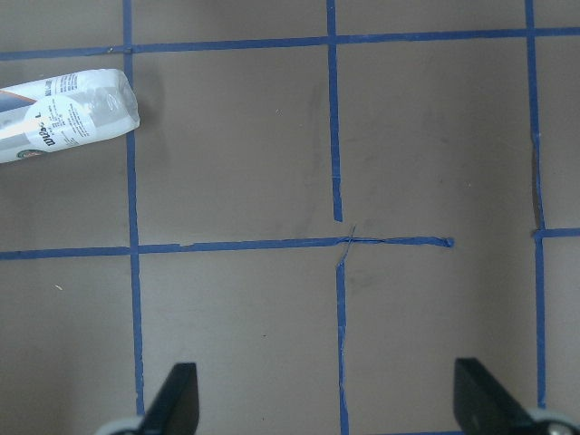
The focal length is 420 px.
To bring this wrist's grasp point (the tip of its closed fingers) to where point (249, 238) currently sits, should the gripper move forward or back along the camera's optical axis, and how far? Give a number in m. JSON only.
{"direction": "forward", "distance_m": 0.346}

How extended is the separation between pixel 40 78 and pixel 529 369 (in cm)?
68.7

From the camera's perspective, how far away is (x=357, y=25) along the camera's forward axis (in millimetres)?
499

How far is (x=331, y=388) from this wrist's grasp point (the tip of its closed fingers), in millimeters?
383

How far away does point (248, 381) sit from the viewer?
512 mm

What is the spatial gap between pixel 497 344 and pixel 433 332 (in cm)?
7.9

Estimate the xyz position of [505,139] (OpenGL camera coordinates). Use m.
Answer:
(0.256, 0.096, -0.502)

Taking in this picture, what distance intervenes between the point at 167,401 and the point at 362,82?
0.45 m

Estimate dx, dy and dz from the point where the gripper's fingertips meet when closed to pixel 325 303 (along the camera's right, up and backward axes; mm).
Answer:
(30, -44, -348)

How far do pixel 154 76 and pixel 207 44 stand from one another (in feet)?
0.24

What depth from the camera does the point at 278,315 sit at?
509 mm

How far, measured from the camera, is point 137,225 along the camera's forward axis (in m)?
0.51

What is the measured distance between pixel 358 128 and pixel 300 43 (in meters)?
0.12

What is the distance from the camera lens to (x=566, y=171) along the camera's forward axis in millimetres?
503

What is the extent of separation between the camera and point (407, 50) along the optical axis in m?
0.50

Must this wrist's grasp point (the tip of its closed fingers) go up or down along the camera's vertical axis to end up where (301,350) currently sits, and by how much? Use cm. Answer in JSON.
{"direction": "down", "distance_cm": 10.2}

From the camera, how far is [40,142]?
0.44 m

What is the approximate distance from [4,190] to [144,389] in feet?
0.96

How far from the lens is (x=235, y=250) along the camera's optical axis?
50.7 cm

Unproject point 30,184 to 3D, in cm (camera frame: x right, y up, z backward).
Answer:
(-31.4, 4.2, -50.5)

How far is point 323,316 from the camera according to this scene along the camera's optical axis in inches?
20.04

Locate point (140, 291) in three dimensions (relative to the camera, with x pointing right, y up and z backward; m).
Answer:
(-0.183, -0.088, -0.509)
